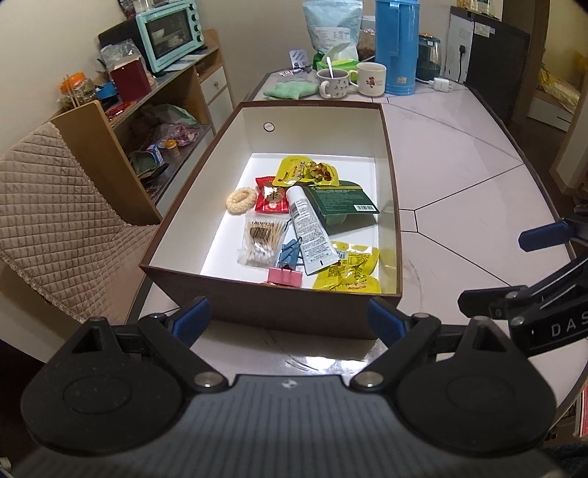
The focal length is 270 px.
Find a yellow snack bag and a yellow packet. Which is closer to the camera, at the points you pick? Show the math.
Yellow snack bag: at (350, 274), depth ≈ 31.5 cm
Yellow packet: at (294, 168), depth ≈ 46.4 cm
Compare the depths: 31.5 < 46.4
Closer to the camera: yellow snack bag
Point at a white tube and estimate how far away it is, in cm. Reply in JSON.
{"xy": [319, 254], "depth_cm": 35.2}
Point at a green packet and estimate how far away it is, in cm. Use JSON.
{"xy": [331, 203], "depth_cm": 37.4}
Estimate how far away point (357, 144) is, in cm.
46.8
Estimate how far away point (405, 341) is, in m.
0.076
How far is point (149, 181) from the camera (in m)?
0.909
